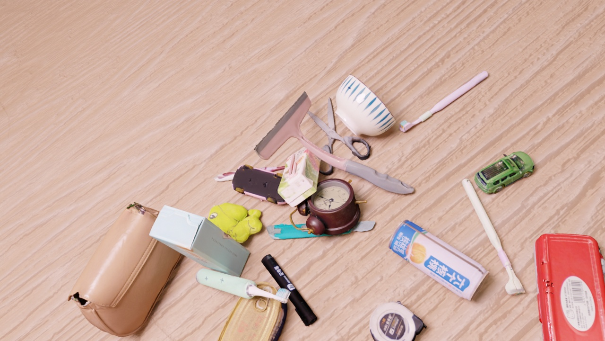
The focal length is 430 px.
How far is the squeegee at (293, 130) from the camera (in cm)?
72.0
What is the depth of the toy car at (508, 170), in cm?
67.3
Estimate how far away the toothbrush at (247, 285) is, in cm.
64.7
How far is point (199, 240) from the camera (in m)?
0.644
